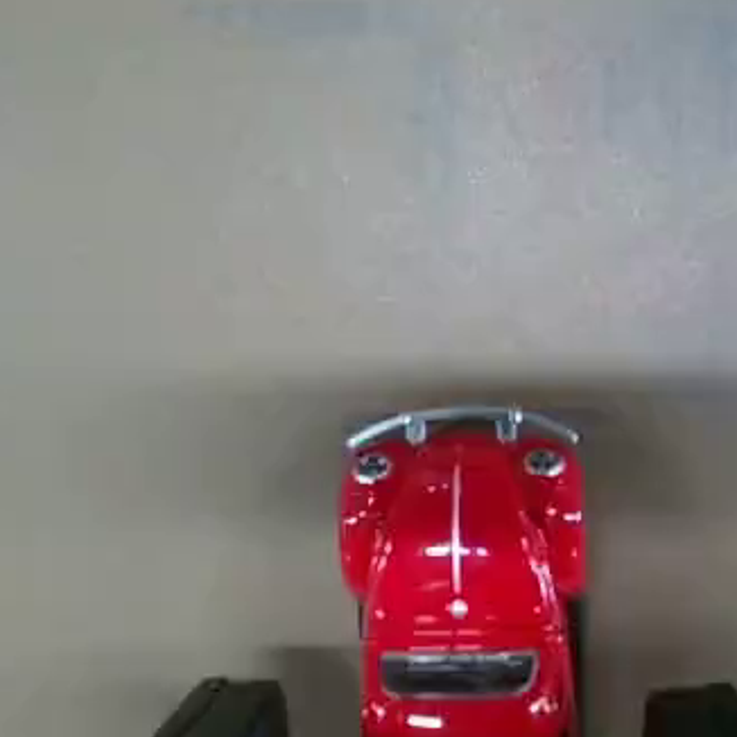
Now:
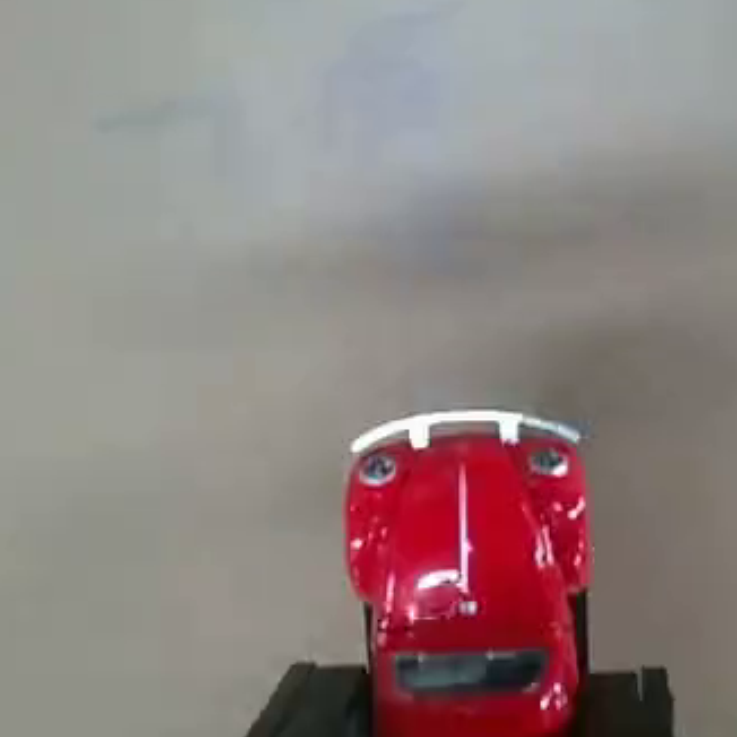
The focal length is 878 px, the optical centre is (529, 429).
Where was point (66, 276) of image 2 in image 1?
[65, 241]
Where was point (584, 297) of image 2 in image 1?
out of view
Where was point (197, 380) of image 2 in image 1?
[237, 490]
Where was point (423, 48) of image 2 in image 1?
out of view
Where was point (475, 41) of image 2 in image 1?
out of view
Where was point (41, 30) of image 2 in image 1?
out of view
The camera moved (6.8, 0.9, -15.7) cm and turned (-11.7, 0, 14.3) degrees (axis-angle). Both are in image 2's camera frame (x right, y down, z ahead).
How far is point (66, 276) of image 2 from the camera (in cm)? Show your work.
Same point in image 1: (65, 241)
Lens distortion: small
With the camera's turn undone = (65, 241) rotated by (11.7, 0, -14.3) degrees = (-16, 176)
Parallax in y = 176 − 276 = -100 px
Pixels from centre = 176 − 429 = -253 px
Depth = (focal length × move down − pixels from centre × move ahead) ÷ parallax = (878 × 0.9 − (-253) × (-15.7)) ÷ (-100) = (790.2 − 3972.1) ÷ (-100) = -3181.9 ÷ (-100) = 31.8 cm
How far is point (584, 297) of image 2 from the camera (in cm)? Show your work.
Same point in image 1: out of view, so can't triangulate
Depth by eye ≈ 32.5 cm
